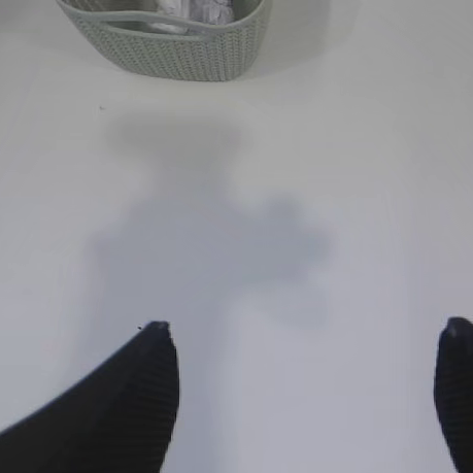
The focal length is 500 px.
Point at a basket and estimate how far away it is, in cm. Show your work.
Location: (215, 54)
Edge pixels: (89, 40), (261, 40)
Size in pixels = 261 - 89 = 172 px
Actual size ≈ 12.7 cm
Depth = focal length * actual size / size in pixels = 500 * 12.7 / 172 = 36.9 cm
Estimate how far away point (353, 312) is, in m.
0.386
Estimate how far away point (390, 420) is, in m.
0.367
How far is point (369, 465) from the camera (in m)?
0.358
